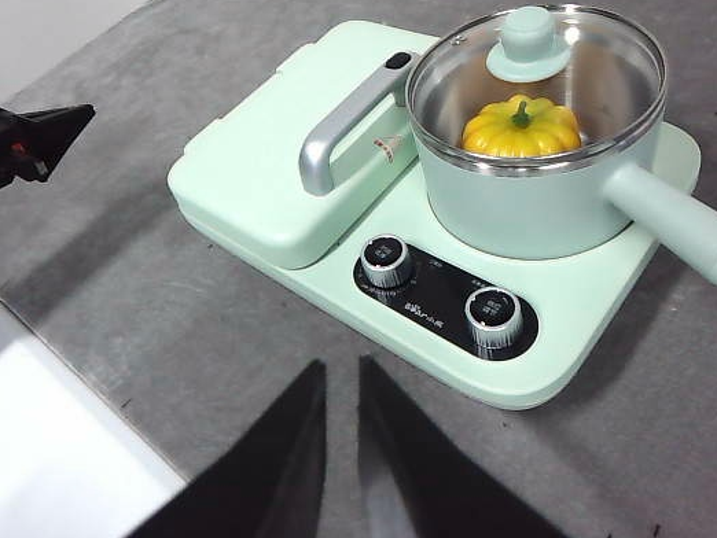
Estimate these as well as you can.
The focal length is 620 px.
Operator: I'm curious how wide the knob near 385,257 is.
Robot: Approximately 32 millimeters
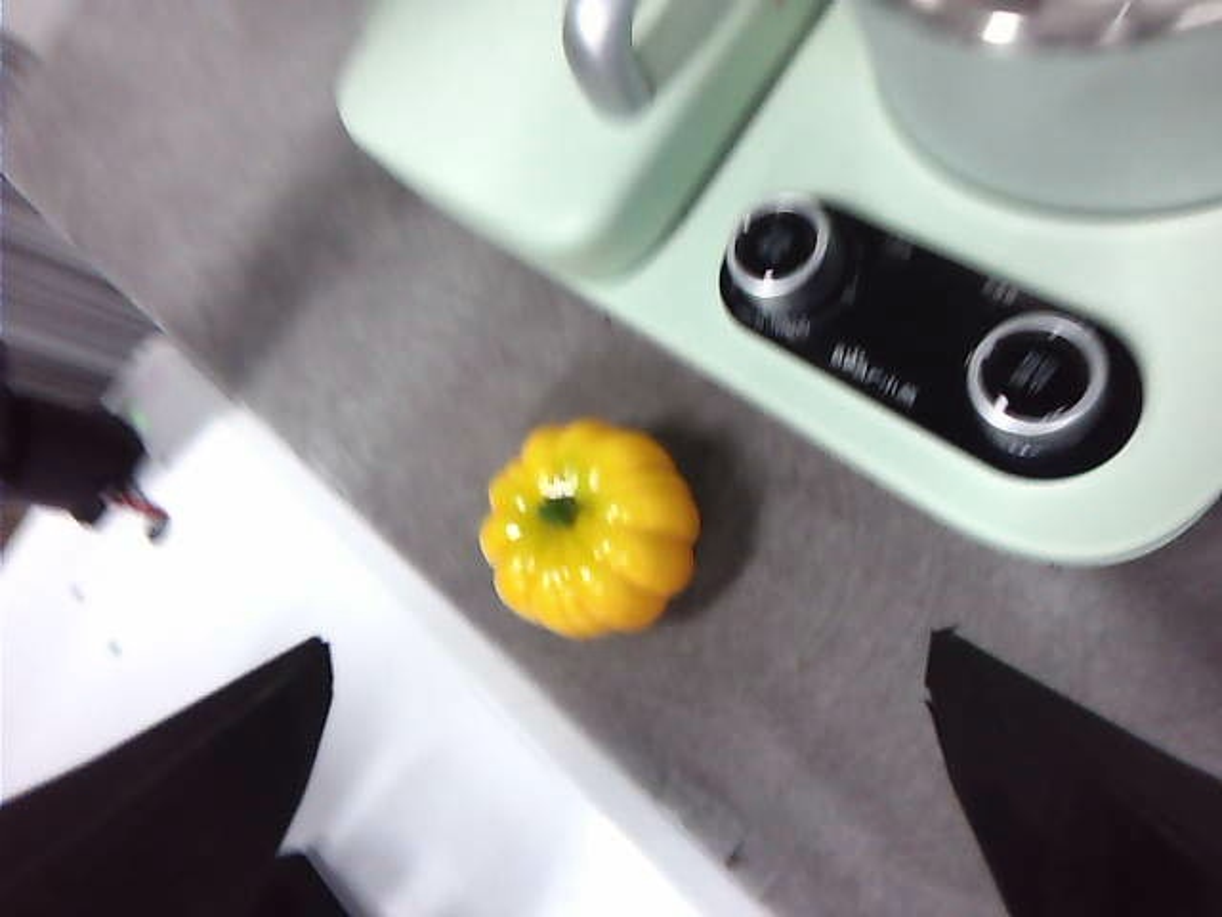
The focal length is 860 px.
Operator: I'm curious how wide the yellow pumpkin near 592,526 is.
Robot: Approximately 77 millimeters
